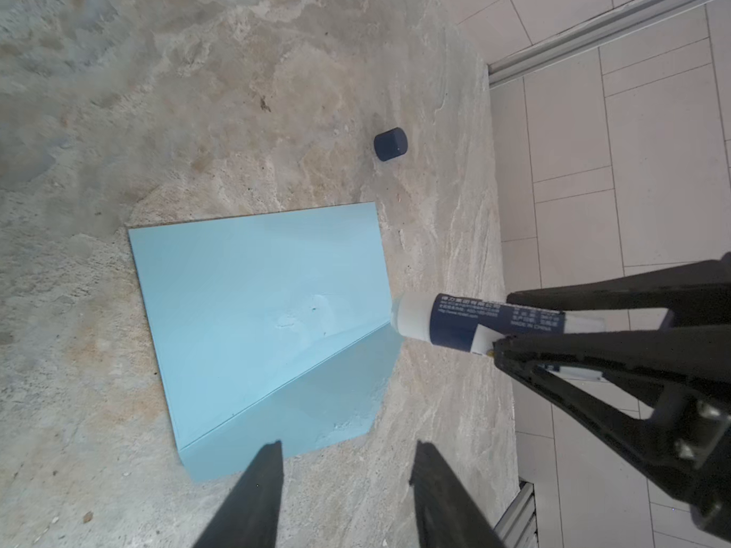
[request] How far must I push the gripper forward so the fingertips line up with the light blue envelope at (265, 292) in cm? Leave out the unit.
[reply] 14.4
[request] What's the horizontal offset of the small dark blue cap from the tool tip in this view in cm? Leave out the unit. Count right as positive.
[reply] +4.4
[request] Must the jaws be moved left so they line up with the light blue envelope? Answer yes or no.
[reply] Yes.
